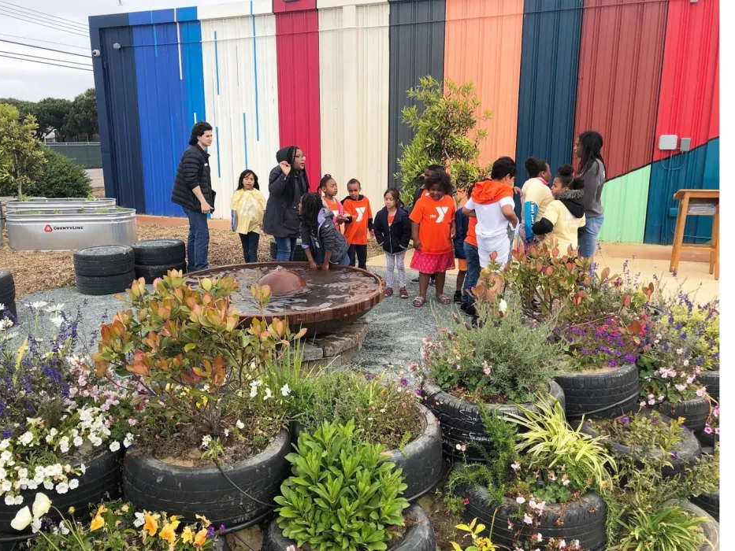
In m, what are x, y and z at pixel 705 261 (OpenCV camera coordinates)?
(5.23, -0.21, 8.65)

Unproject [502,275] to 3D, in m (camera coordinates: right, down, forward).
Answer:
(0.98, 0.00, 4.03)

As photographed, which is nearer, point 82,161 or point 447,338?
point 447,338

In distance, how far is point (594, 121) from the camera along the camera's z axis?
964 centimetres

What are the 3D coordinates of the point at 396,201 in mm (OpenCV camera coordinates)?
(357, -907, 6770)

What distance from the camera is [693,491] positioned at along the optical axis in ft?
8.93

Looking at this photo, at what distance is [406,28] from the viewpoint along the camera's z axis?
34.2 feet

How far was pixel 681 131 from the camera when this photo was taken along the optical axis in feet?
30.2

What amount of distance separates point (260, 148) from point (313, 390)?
996 cm

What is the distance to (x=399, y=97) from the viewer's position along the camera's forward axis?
35.1ft

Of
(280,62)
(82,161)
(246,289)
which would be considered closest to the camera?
(246,289)

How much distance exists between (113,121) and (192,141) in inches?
296

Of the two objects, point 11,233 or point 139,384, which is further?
point 11,233

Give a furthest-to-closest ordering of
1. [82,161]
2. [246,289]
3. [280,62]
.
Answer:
[82,161] → [280,62] → [246,289]

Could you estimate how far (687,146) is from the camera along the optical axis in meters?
9.16

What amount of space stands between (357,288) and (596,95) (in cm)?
683

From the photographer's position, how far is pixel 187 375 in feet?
7.66

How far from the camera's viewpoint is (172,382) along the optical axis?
2.42 m

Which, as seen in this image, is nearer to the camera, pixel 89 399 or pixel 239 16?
pixel 89 399

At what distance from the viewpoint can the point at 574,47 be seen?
9.52 metres

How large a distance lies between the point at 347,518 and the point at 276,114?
10685 mm

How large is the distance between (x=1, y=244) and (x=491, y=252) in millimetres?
8471

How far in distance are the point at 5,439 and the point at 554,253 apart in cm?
335
